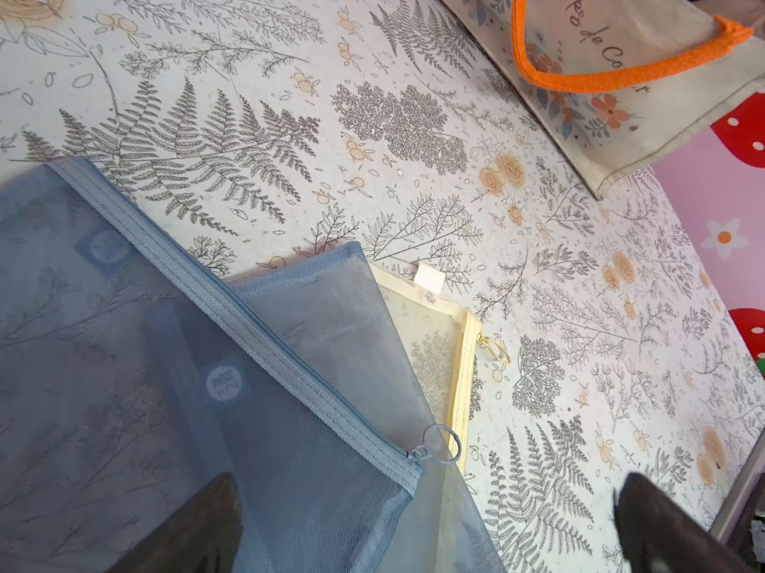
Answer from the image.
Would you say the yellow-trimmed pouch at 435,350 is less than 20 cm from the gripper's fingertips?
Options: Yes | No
Yes
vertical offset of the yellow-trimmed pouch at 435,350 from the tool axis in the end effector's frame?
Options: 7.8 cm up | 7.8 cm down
7.8 cm down
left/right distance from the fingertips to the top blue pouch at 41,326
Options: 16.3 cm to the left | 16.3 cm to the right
16.3 cm to the left
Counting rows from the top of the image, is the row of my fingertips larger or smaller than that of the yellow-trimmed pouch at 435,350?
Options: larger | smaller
larger
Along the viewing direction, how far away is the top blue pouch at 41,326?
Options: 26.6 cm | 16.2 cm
16.2 cm
